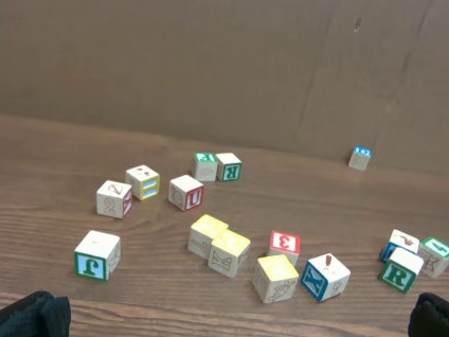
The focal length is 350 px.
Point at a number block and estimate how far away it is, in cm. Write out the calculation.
Position in the image: (96, 251)
Opposite edges: (92, 279), (101, 232)
Size in the image = √((101 − 92)² + (279 − 232)²) = 48 px
Physical size ≈ 4.2 cm
Distance from the camera = focal length × physical size ÷ size in the image = 350 × 4.2 ÷ 48 = 30.6 cm
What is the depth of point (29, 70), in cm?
59.3
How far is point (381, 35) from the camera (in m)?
0.538
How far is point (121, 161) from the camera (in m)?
0.507
